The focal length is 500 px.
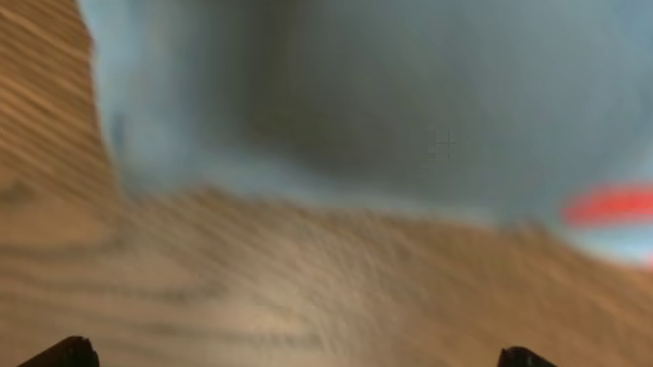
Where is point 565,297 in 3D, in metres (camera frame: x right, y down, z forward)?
(0.064, 0.031, 0.137)

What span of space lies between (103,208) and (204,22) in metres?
0.060

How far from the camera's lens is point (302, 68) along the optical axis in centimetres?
12.0

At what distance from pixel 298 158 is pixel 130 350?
0.084 meters

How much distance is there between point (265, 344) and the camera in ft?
0.486

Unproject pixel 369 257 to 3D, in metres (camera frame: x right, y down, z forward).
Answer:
(0.011, 0.020, 0.136)

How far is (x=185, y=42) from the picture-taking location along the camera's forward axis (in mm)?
119

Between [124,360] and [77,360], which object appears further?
[124,360]

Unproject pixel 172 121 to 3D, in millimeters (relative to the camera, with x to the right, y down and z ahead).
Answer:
(-40, -16, 126)

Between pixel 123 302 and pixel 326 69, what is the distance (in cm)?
9.2

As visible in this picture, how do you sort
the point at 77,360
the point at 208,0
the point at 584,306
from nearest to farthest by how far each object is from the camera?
the point at 77,360 → the point at 208,0 → the point at 584,306

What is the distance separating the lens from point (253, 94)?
12.2 centimetres

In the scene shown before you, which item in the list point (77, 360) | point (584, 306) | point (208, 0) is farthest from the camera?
point (584, 306)

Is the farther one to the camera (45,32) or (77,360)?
(45,32)

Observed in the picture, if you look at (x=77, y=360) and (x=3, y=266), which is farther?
(x=3, y=266)

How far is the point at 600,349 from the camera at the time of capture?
142 millimetres

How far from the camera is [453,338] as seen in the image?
0.143 meters

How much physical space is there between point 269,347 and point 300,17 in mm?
95

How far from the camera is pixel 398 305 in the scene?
14.1 centimetres

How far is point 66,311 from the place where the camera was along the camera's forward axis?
0.149 meters

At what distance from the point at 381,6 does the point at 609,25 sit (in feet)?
0.165

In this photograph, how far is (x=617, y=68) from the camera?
116mm

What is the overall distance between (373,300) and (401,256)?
0.052 ft
